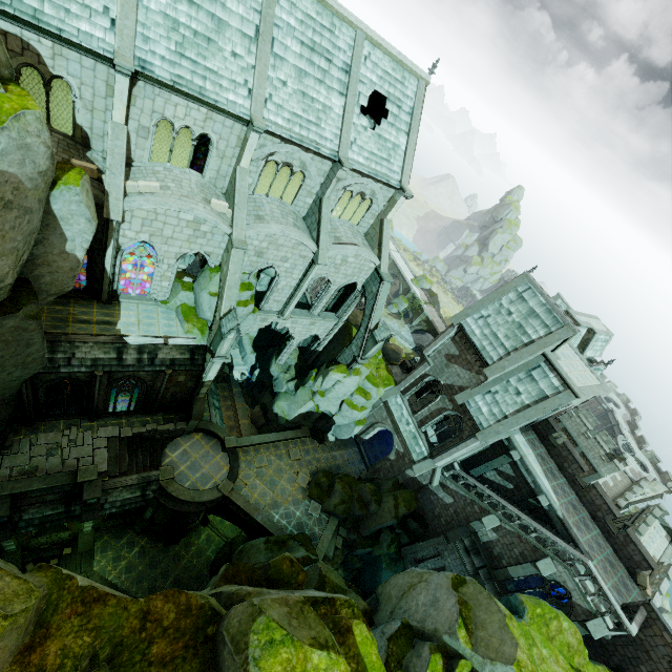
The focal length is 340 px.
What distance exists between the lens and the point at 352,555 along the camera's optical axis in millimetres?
28781

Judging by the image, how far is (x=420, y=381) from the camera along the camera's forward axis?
95.8 feet

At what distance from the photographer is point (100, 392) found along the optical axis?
2044 cm

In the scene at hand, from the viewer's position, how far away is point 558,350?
2512 cm

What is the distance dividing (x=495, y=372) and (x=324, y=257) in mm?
14273

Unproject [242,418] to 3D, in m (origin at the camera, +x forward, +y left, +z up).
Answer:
(37.88, 10.59, -9.29)

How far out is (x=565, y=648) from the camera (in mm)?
17672

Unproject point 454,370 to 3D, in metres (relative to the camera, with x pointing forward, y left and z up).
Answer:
(26.77, -9.41, -2.72)

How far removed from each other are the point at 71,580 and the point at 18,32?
62.4ft

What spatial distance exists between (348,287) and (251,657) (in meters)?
25.2

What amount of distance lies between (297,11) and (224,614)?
26.6 m

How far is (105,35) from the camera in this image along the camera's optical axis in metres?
14.0

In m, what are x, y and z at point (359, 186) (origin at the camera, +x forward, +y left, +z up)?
(23.97, -1.69, 10.67)

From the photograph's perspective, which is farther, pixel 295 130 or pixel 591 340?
pixel 591 340

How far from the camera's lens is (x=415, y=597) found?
1553cm

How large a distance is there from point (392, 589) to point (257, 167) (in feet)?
79.5

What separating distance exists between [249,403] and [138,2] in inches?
1306

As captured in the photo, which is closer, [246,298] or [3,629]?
[3,629]

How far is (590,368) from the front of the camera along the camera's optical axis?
26.3 metres

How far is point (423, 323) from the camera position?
60000mm

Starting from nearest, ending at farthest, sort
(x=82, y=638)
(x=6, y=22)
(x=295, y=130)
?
(x=82, y=638)
(x=6, y=22)
(x=295, y=130)

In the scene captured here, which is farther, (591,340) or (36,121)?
(591,340)

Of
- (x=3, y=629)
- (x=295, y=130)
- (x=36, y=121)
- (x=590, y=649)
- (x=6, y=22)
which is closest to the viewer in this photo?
(x=3, y=629)
